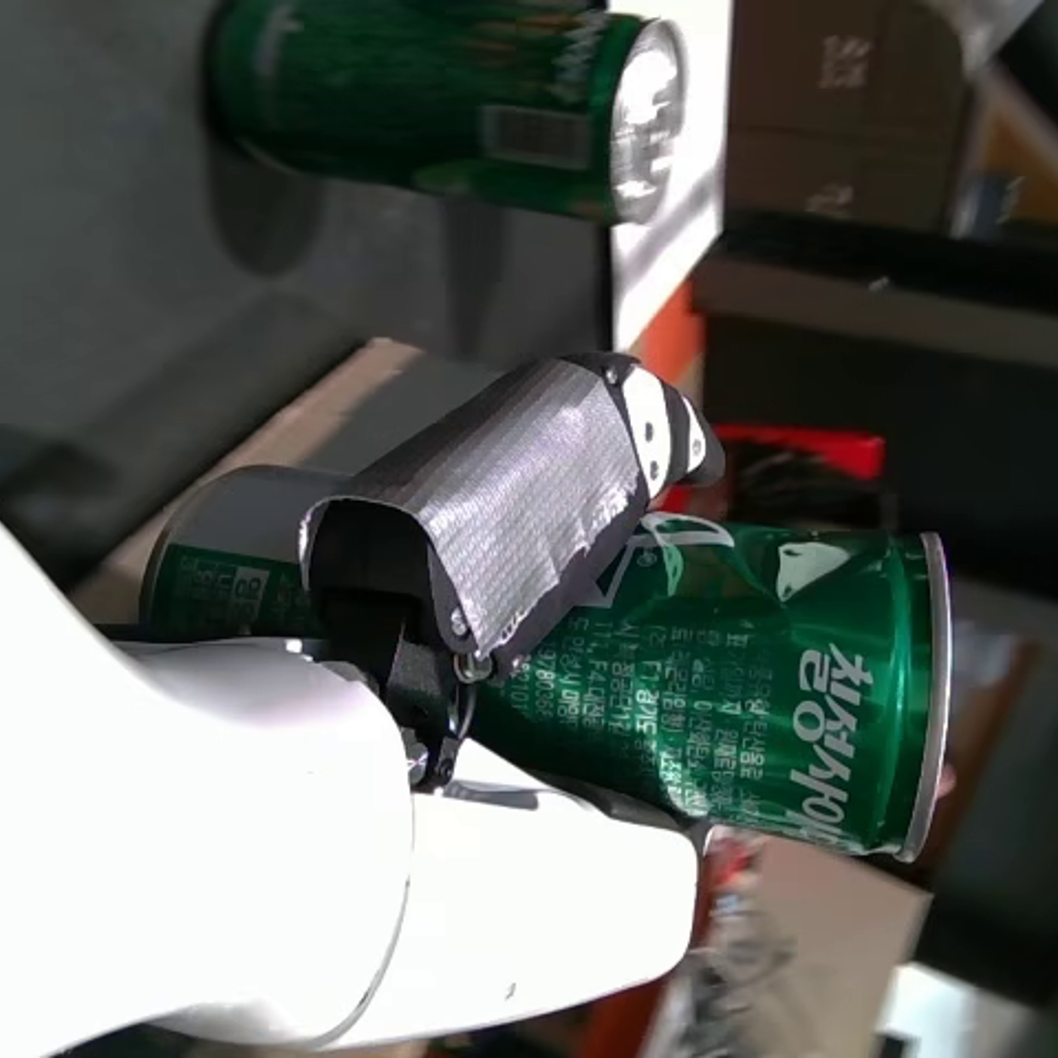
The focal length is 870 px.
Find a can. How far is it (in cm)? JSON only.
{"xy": [530, 104], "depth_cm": 20.6}
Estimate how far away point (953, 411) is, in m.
2.919
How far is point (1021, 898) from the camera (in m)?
4.218
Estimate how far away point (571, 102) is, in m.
0.202
